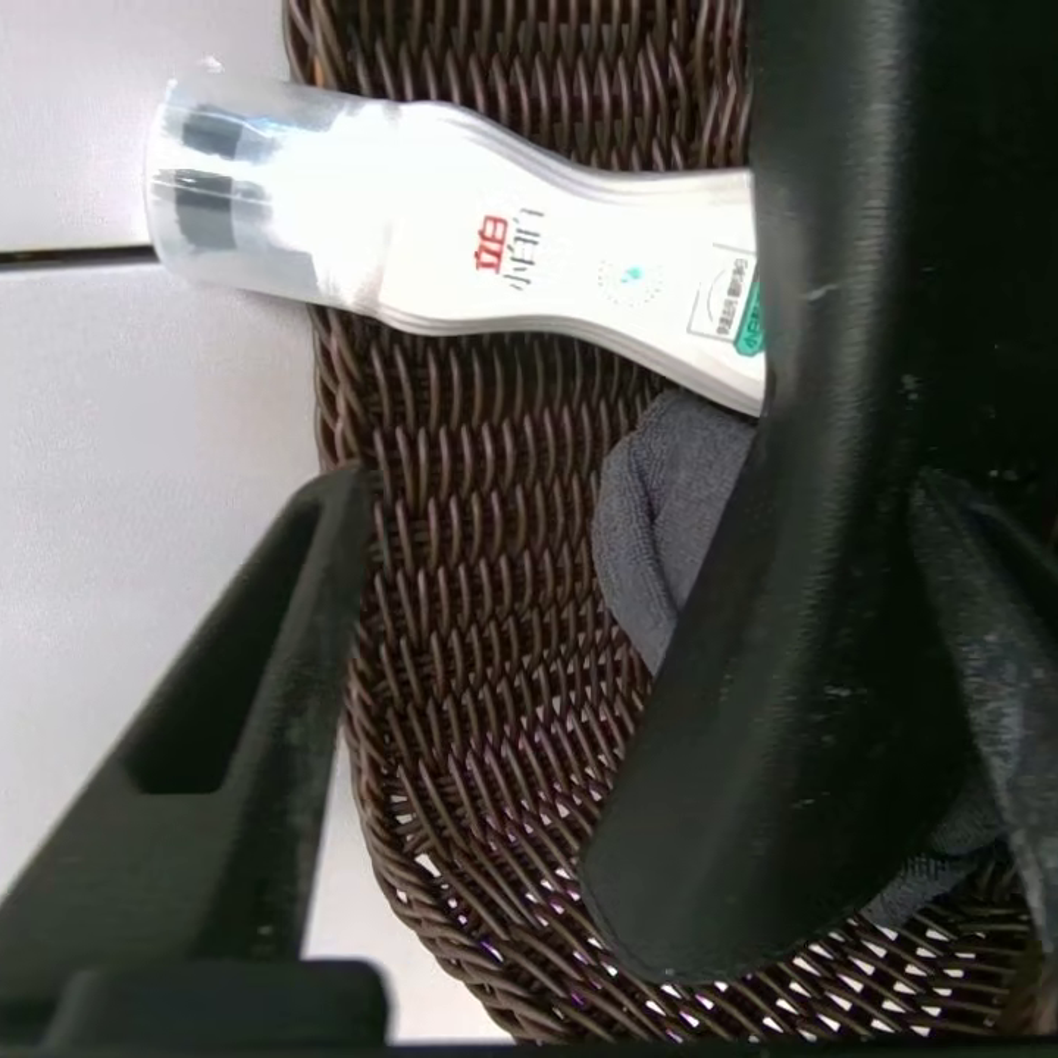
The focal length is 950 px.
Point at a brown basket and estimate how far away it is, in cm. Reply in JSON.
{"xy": [495, 681], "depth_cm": 27.9}
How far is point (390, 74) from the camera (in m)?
0.205
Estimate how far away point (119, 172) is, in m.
0.193
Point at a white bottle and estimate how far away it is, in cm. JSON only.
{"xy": [372, 207], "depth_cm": 17.0}
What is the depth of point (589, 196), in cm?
17.3
